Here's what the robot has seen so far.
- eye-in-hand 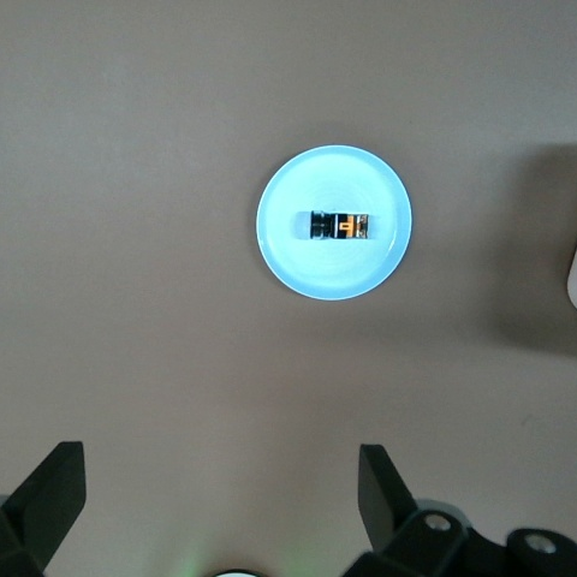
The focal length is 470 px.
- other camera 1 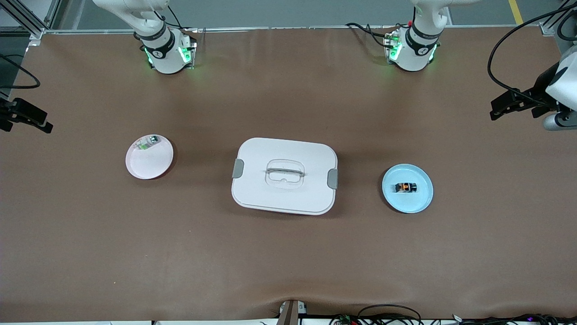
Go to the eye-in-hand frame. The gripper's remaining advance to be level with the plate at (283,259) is 43 centimetres.
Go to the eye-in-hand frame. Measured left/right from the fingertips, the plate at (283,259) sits 5 centimetres to the right.
